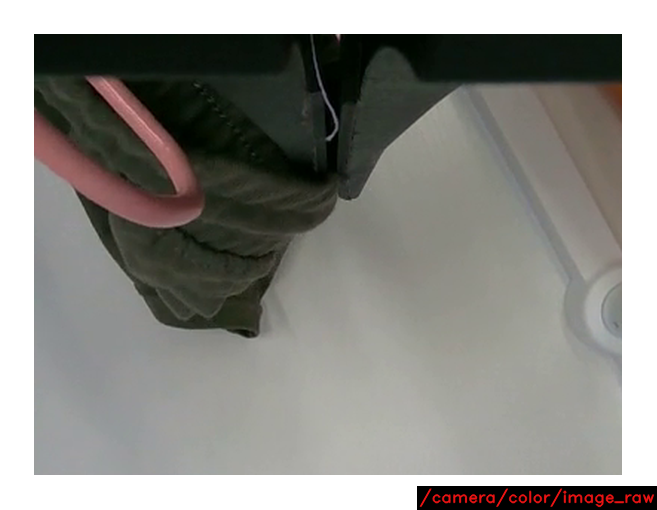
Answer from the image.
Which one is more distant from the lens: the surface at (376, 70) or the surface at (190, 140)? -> The surface at (190, 140)
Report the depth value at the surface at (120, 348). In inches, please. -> About 14.6 in
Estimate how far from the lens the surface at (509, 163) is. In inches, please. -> About 14.1 in
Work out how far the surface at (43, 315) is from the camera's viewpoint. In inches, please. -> About 14.6 in
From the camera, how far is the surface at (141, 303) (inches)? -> About 14.6 in
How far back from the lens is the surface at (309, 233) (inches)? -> About 14.4 in
